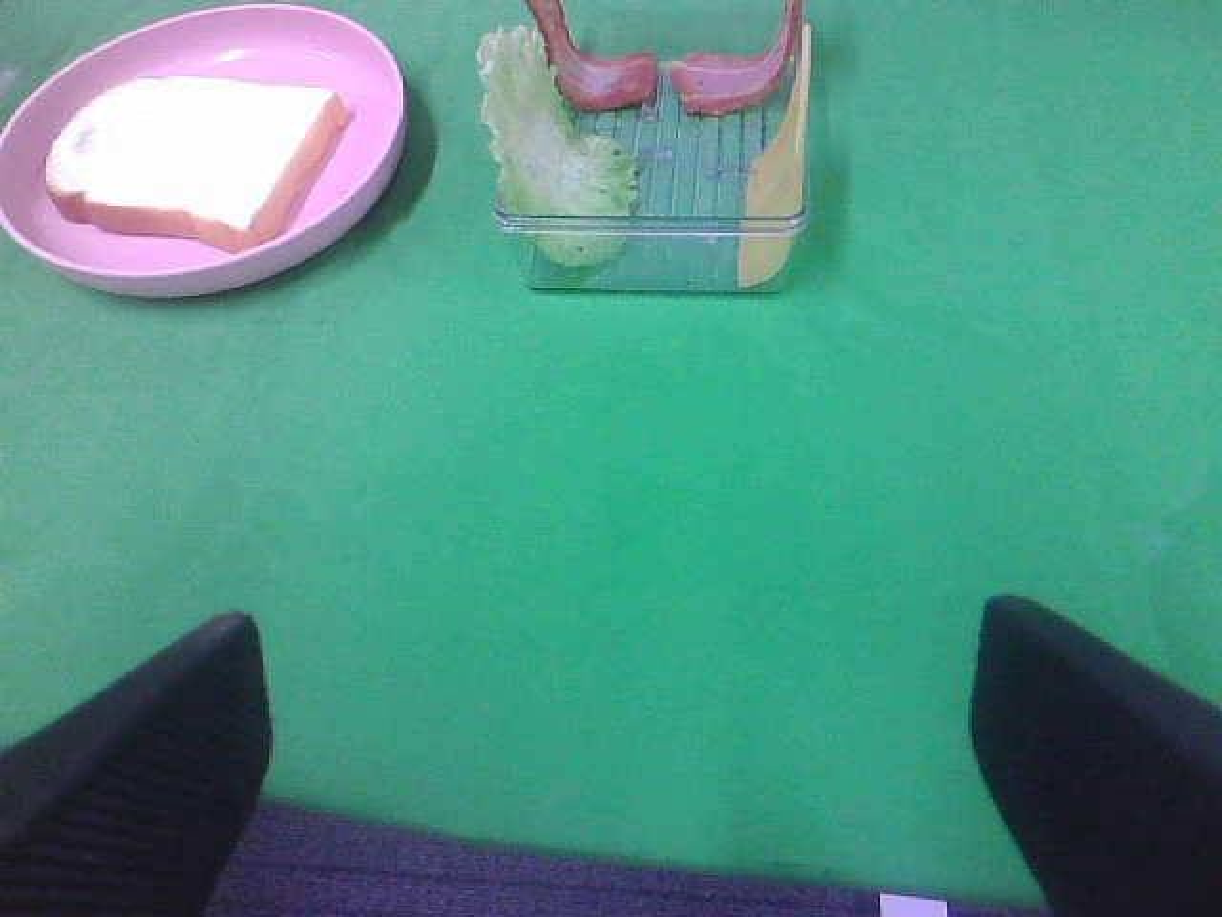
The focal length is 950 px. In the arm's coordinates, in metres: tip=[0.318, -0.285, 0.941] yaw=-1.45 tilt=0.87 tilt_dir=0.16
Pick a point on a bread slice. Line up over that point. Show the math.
Bread slice: pixel (210, 161)
Where the gripper would land: (625, 840)
Offset right in the image ≈ -0.196 m
Offset up in the image ≈ 0.303 m
Image right, in the arm's axes = (cos(yaw), sin(yaw)) = (cos(-1.45), sin(-1.45)) = (0.121, -0.993)
Image up, in the arm's axes = (-sin(yaw), cos(yaw)) = (0.993, 0.121)
Move = offset right * image right + offset up * image up = -0.196 * (0.121, -0.993) + 0.303 * (0.993, 0.121) = (0.277, 0.231) m
Goal = tip + move = (0.318, -0.285) + (0.277, 0.231) = (0.595, -0.054) m
Distance to move = sqrt(0.277^2 + 0.231^2) = 0.361 m
Lined up before the move (within 0.02 m)? 0.361 >= 0.02, so no
